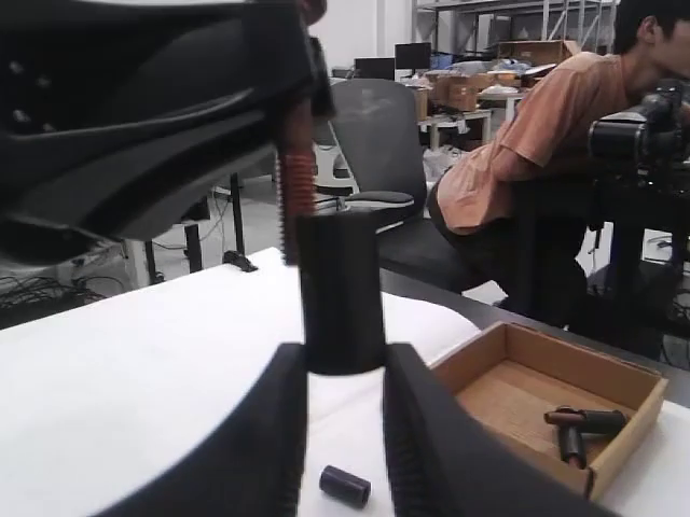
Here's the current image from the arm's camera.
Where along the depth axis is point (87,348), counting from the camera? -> About 59.6 centimetres
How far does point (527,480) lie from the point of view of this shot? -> About 6.8 centimetres
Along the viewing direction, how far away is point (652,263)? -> About 179.3 centimetres
